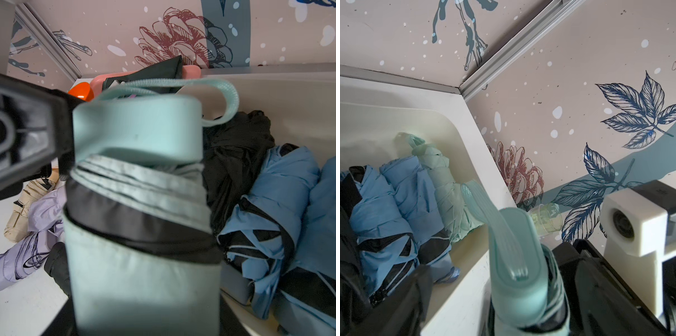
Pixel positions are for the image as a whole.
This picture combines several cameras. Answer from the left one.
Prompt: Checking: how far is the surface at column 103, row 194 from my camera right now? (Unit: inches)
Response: 2.3 inches.

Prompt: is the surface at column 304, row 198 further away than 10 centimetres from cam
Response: Yes.

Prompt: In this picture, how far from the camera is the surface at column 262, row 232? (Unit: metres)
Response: 0.202 metres.

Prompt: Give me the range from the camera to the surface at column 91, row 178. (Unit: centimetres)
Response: 5.9 centimetres.

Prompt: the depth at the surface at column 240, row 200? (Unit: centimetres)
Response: 23.1 centimetres.

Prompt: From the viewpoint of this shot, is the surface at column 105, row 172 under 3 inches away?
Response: Yes.

